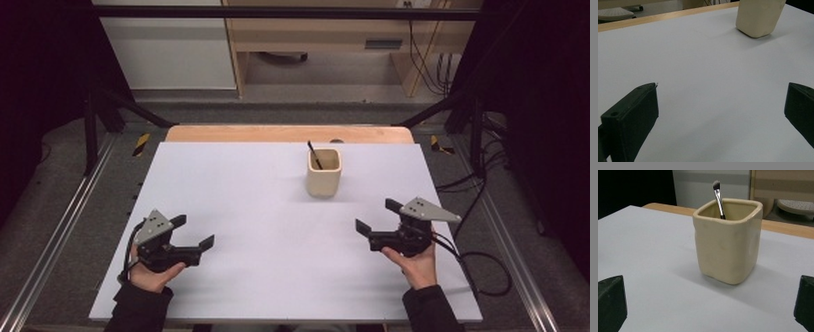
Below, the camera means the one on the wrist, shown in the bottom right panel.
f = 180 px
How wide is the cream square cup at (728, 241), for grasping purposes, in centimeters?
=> Roughly 10.7 centimeters
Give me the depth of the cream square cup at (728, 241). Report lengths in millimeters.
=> Roughly 230 millimeters
